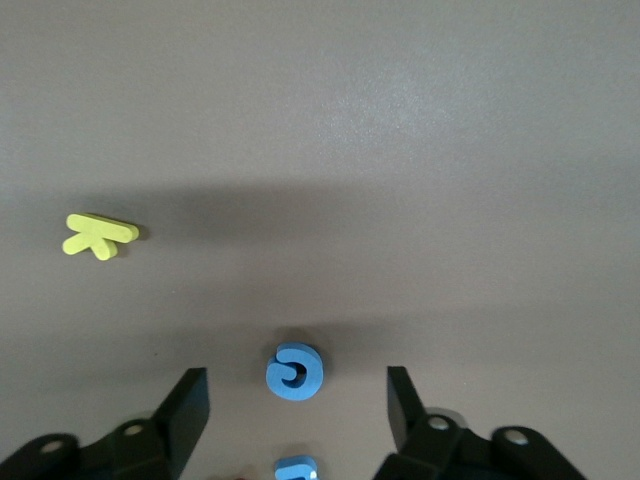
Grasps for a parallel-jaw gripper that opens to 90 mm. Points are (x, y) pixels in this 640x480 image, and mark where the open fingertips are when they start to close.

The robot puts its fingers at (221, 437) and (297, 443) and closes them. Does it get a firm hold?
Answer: No

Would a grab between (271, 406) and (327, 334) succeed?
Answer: Yes

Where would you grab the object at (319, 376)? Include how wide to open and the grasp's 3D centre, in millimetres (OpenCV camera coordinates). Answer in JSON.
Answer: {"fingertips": [[248, 363], [341, 372]], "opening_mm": 53, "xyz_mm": [-15, 72, 218]}

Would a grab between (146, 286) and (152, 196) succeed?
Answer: No

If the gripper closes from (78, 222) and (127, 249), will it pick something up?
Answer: No

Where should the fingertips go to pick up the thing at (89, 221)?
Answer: [[101, 274], [108, 195]]

